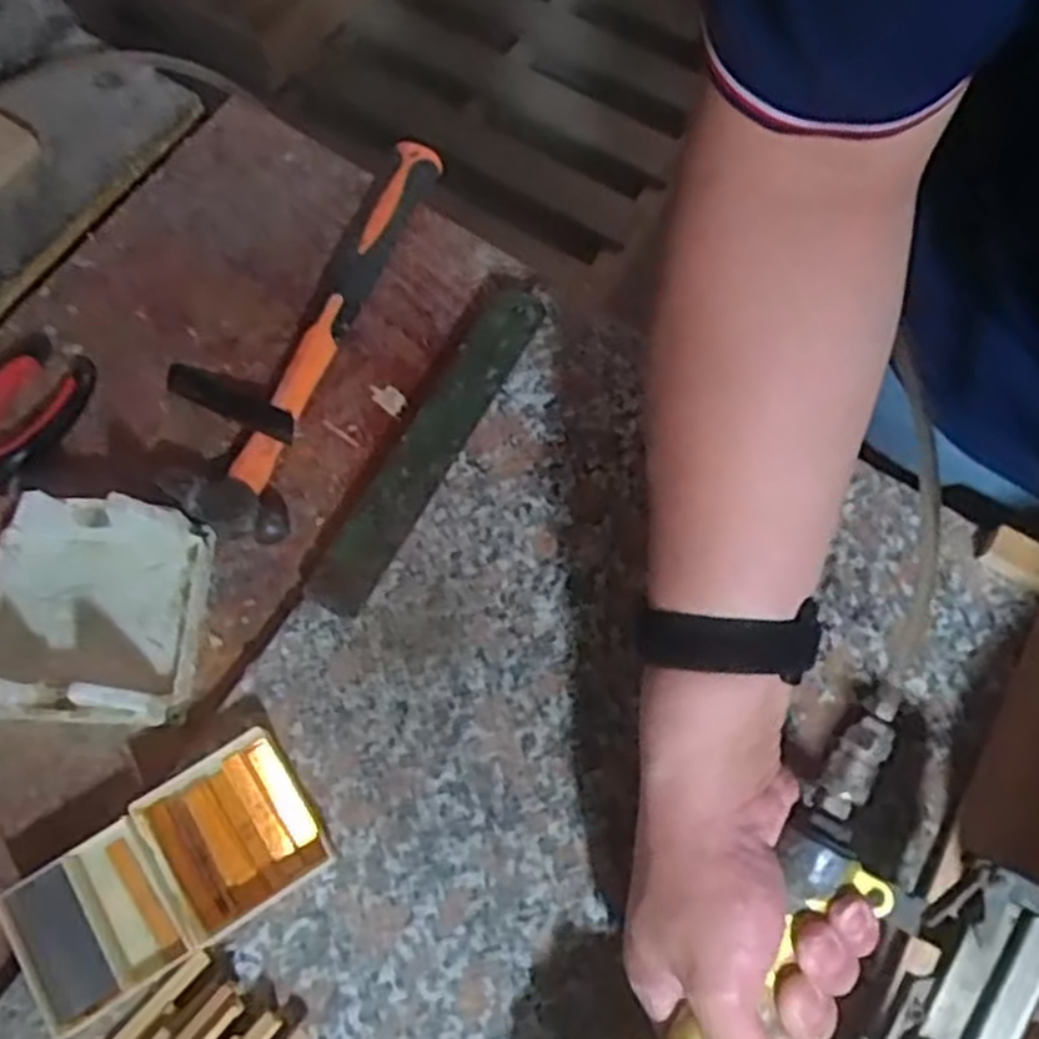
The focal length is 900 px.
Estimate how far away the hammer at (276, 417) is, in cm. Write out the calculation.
Edges: (400, 142), (231, 539)
Real size parallel to the image plane: about 25.7 cm
Size in the image = sqrt((400 - 231)^2 + (539 - 142)^2) = 431 px
Depth = focal length * real size / size in the image = 900 * 25.7 / 431 = 53.7 cm
